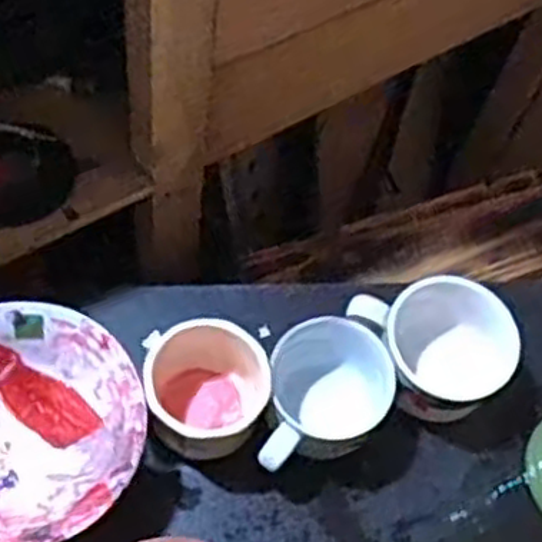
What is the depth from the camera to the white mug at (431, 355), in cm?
64.1
